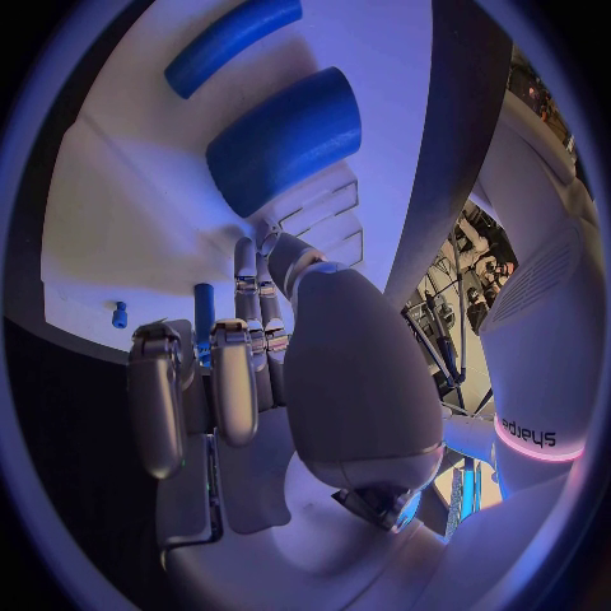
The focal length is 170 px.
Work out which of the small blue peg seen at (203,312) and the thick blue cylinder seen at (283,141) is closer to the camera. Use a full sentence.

Comparing how far the small blue peg seen at (203,312) and the thick blue cylinder seen at (283,141) are from the camera, the nearer is the thick blue cylinder.

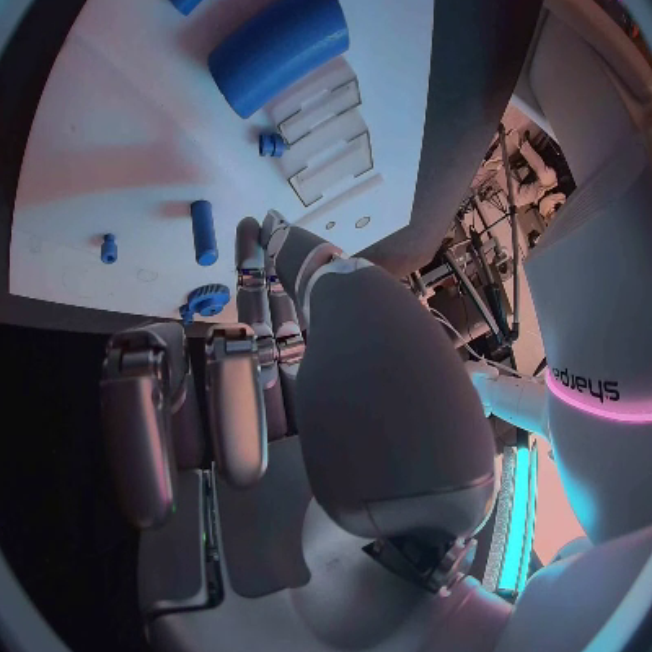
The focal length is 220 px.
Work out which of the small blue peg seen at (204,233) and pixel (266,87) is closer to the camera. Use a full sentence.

Comparing how far the small blue peg seen at (204,233) and pixel (266,87) are from the camera, the nearer is pixel (266,87).

